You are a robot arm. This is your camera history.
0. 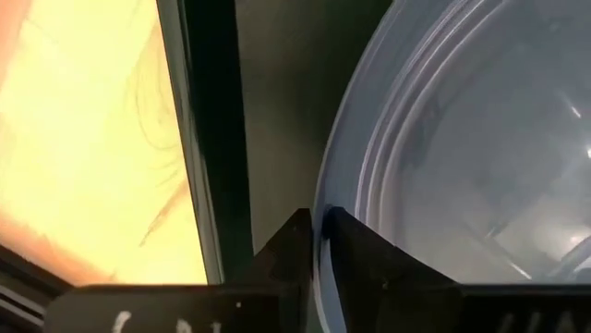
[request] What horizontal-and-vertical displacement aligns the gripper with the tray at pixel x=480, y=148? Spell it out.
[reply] Right by seven centimetres, up by two centimetres
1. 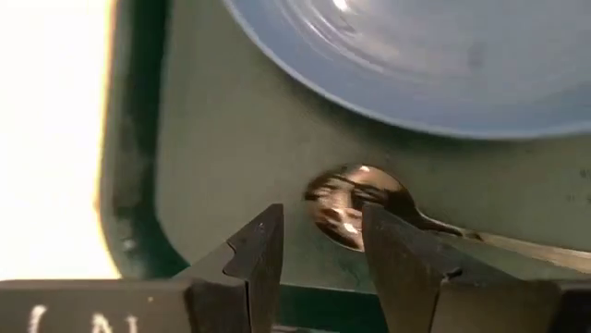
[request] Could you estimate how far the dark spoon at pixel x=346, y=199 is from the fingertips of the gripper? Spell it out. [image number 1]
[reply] Five centimetres
